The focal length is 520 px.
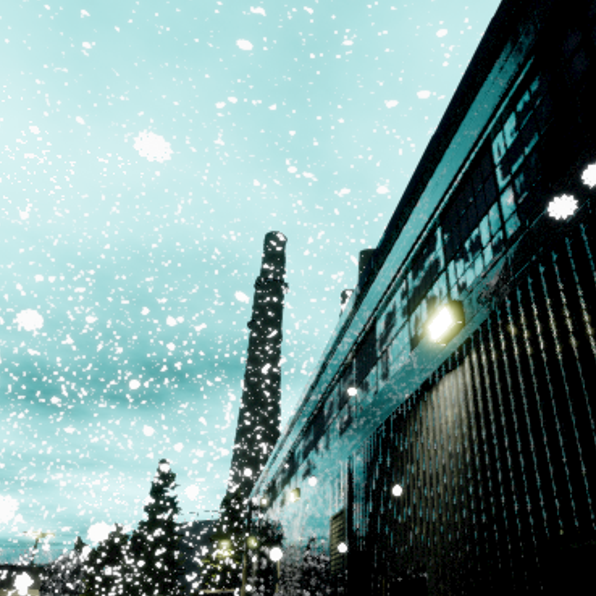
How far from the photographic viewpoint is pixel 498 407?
4.07 m

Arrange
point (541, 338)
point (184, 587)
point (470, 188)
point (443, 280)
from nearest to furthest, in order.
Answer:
point (541, 338) < point (470, 188) < point (443, 280) < point (184, 587)

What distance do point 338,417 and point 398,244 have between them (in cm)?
428

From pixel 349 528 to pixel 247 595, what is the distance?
53.2ft

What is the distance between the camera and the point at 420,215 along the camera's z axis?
22.1 feet

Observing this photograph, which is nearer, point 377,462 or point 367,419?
point 377,462

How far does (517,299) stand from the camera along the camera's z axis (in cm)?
404

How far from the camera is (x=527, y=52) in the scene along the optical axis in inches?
180

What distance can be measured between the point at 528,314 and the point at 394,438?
3.13m

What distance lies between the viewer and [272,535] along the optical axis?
1637 centimetres

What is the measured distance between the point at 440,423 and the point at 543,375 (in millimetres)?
1810

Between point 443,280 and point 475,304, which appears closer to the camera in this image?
point 475,304

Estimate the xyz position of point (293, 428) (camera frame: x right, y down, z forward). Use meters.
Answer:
(-0.06, 3.87, 15.04)

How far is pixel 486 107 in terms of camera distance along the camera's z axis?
17.1 feet

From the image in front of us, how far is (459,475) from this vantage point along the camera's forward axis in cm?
454

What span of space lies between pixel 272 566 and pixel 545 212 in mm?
14893

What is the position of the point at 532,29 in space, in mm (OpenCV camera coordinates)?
(2089, -2349, 4543)

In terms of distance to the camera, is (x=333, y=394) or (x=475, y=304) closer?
(x=475, y=304)

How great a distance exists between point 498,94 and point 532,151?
87cm

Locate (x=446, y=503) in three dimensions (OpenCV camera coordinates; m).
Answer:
(1.46, 2.00, 4.71)

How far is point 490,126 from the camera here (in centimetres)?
520

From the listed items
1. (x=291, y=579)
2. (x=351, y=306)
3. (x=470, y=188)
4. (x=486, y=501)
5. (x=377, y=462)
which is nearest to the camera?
(x=486, y=501)

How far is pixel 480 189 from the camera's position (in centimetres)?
540
